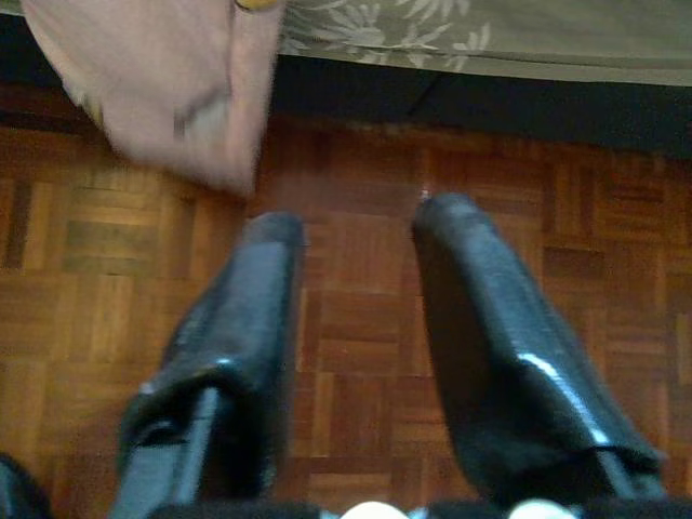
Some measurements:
Prompt: What's the distance from my viewpoint to the surface at (44, 488)?
Response: The depth is 66.9 centimetres.

Prompt: Looking at this photo, what's the depth of the surface at (346, 180)?
Response: Around 82.1 centimetres.

Prompt: What's the depth of the surface at (454, 74) in this frame?
Response: It's about 58.6 centimetres away.

Prompt: Which is at less depth: the surface at (406, 15) or the surface at (63, 205)?
Response: Closer: the surface at (406, 15)

Prompt: Using depth, how far is the surface at (454, 74) from the surface at (353, 281)?
Response: Looks like 38.6 centimetres.

